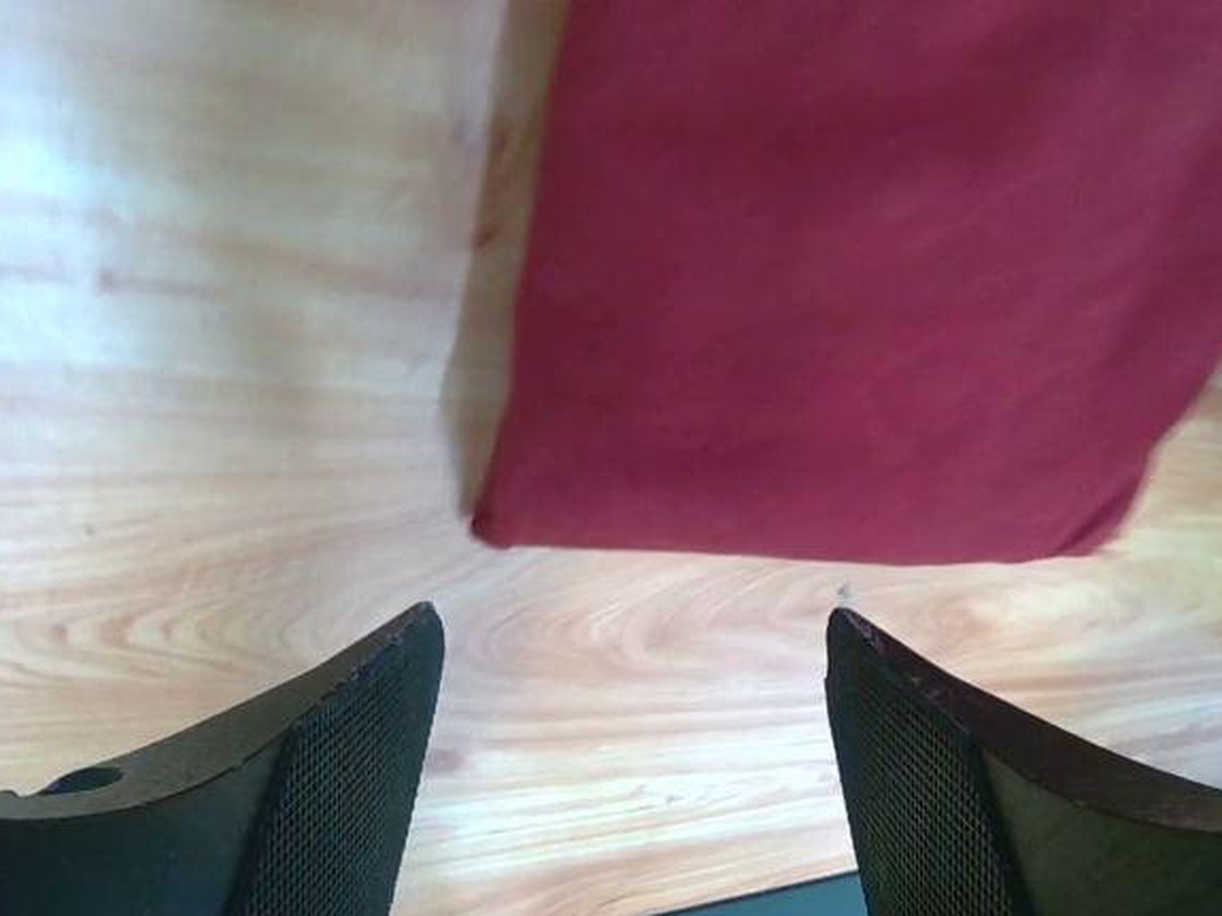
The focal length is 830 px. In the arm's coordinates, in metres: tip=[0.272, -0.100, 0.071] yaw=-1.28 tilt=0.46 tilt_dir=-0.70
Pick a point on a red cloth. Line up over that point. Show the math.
Red cloth: at (889, 275)
Going straight down, the gripper lands at: (547, 487)
Offset right in the picture ~ 0.079 m
Offset up in the picture ~ 0.041 m
Picture right, in the arm's axes = (cos(yaw), sin(yaw)) = (cos(-1.28), sin(-1.28)) = (0.287, -0.958)
Picture up, in the arm's axes = (-sin(yaw), cos(yaw)) = (0.958, 0.287)
Move = offset right * picture right + offset up * picture up = 0.079 * (0.287, -0.958) + 0.041 * (0.958, 0.287) = (0.062, -0.064) m
Goal = tip + move = (0.272, -0.100) + (0.062, -0.064) = (0.334, -0.164) m
Distance to move = sqrt(0.062**2 + (-0.064)**2) = 0.089 m
Lined up before the move (within 0.02 m)? 0.089 >= 0.02, so no
